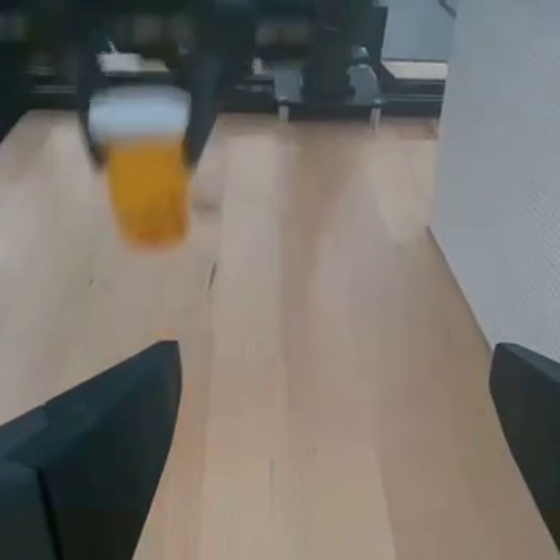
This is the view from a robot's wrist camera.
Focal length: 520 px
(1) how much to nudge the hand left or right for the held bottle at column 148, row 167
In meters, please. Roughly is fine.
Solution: That's 0.08 meters to the left.
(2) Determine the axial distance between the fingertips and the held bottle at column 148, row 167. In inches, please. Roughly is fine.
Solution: That'd be 6 inches.
